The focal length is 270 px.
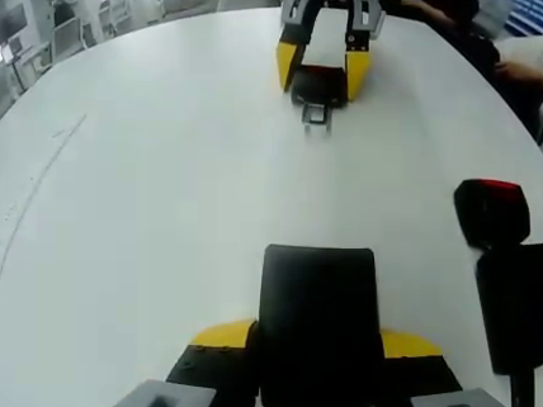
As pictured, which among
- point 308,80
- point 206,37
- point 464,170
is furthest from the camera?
point 206,37

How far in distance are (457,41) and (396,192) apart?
3.514ft

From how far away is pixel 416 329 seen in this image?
0.112m

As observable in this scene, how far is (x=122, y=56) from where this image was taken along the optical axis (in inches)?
17.21

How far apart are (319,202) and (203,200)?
7.6cm

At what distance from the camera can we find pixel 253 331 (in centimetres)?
9.9

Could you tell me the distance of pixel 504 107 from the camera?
0.238 m

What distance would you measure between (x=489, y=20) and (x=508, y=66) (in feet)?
3.265

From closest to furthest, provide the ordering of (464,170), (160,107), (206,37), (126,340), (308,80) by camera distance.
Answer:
(126,340)
(464,170)
(308,80)
(160,107)
(206,37)

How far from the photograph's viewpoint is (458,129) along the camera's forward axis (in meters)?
0.207

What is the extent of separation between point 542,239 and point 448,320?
0.119m

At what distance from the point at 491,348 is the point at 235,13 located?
749mm

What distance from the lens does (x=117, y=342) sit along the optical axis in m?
0.120

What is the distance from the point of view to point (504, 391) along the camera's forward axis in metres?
0.076

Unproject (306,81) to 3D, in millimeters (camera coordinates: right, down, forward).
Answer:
(28, -109, 222)

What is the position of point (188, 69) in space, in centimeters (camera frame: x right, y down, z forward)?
(-11.9, -18.1, 32.3)

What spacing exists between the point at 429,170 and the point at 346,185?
0.228 feet

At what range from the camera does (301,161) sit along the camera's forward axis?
7.54 inches

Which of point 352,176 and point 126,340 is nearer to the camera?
point 126,340

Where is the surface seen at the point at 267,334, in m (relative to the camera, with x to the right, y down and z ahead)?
(-0.003, 0.050, 0.095)

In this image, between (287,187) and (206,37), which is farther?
(206,37)

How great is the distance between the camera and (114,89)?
1.060ft

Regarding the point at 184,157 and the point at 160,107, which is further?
the point at 160,107
